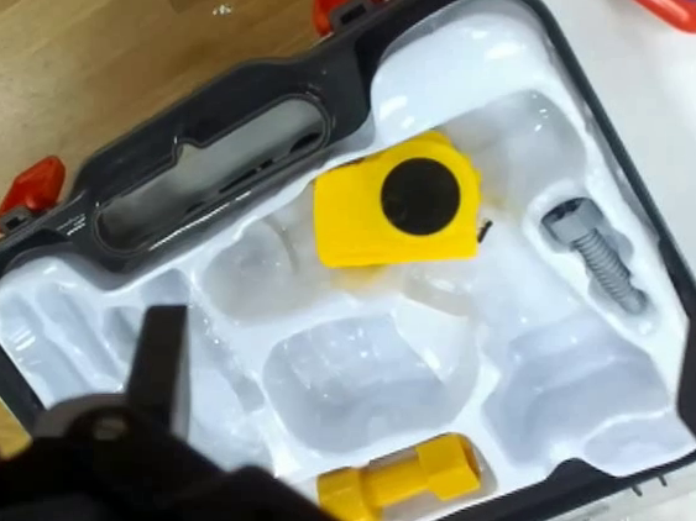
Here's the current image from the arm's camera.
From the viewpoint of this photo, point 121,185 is 357 millimeters away.
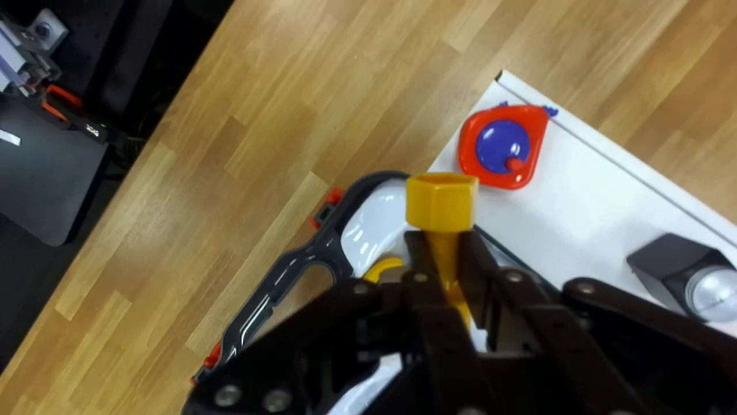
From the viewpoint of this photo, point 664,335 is 100 millimeters away.
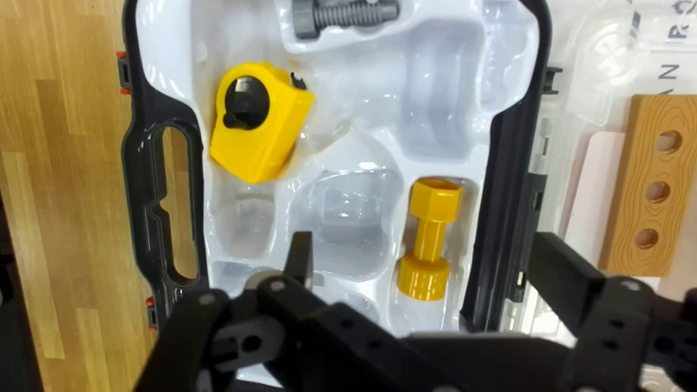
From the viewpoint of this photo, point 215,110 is 231 millimeters away.
